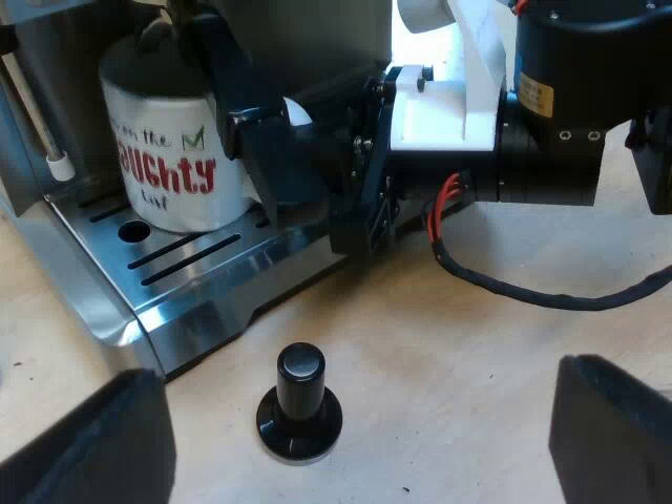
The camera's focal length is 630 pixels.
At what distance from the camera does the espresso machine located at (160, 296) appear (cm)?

Roughly 36.0 centimeters.

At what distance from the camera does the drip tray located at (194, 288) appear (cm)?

Roughly 36.7 centimeters.

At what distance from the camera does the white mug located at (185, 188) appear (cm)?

Roughly 36.3 centimeters.

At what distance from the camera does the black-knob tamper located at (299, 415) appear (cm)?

Roughly 34.6 centimeters.

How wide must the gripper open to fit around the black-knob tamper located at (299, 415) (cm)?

It measures about 4.6 centimeters.

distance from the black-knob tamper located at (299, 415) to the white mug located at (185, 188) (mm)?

Somewhere around 143 millimeters.

